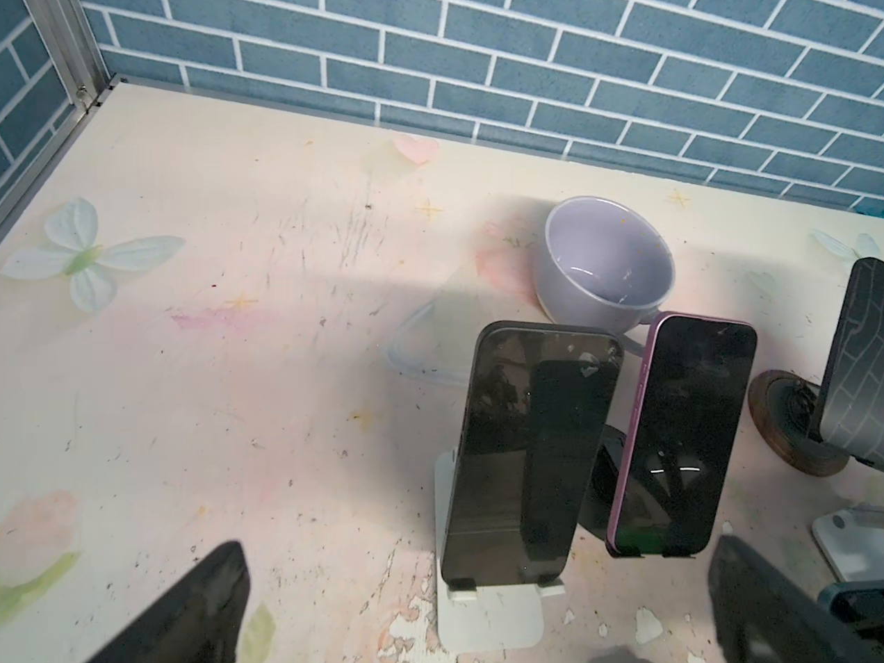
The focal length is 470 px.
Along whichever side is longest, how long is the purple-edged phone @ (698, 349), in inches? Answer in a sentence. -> Judging from the image, the purple-edged phone @ (698, 349) is about 5.7 inches long.
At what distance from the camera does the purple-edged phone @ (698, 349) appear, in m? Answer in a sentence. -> Along the camera's viewing axis, the purple-edged phone @ (698, 349) is 0.280 meters out.
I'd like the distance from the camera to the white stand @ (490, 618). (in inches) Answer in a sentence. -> The white stand @ (490, 618) sits 11.4 inches from the camera.
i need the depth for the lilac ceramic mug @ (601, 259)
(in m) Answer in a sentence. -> Looking through the camera, the lilac ceramic mug @ (601, 259) is about 0.455 meters away.
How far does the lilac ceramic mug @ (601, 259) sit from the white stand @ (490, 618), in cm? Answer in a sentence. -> The actual distance between the white stand @ (490, 618) and the lilac ceramic mug @ (601, 259) is close to 29.4 centimeters.
